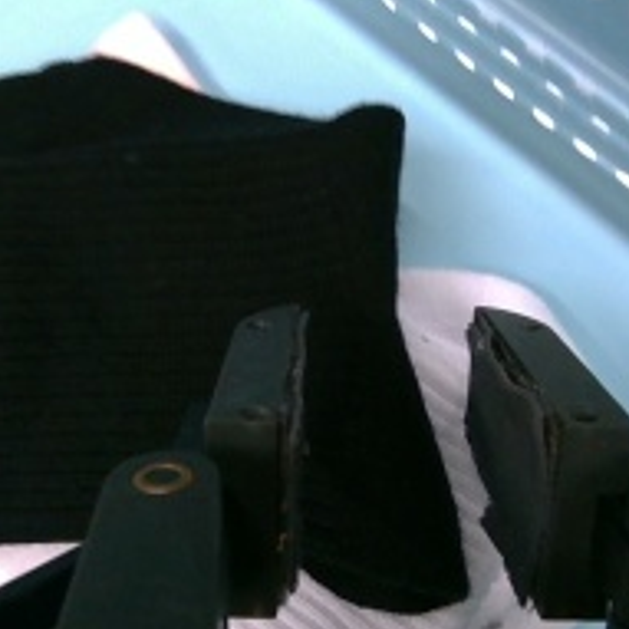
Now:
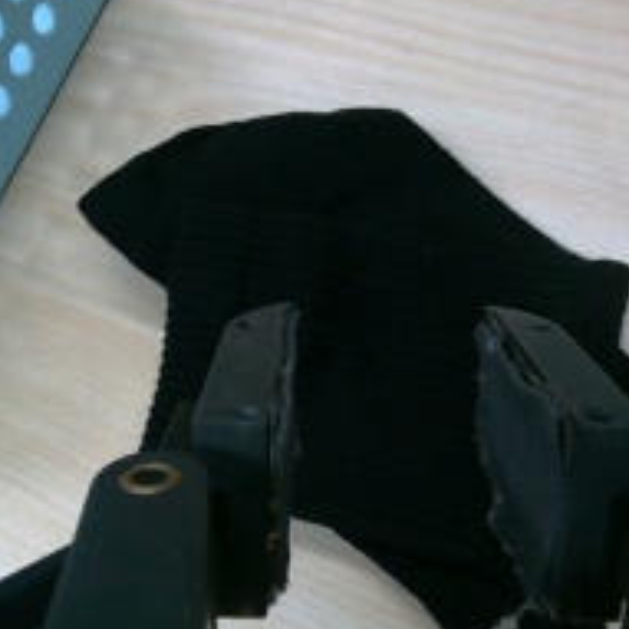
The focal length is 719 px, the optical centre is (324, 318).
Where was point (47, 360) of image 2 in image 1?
out of view
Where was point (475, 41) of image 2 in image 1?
out of view
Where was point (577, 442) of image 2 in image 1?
on the gripper
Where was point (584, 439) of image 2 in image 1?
on the gripper
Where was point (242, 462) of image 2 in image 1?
on the gripper
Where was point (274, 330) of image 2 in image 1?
on the gripper
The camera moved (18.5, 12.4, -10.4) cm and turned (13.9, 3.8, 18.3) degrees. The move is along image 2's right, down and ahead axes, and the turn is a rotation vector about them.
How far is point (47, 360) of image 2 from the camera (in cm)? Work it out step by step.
Match in image 1: out of view, so can't triangulate
Depth ≈ 21.0 cm
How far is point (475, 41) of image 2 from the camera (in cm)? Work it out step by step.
Match in image 1: out of view, so can't triangulate
Depth ≈ 21.3 cm
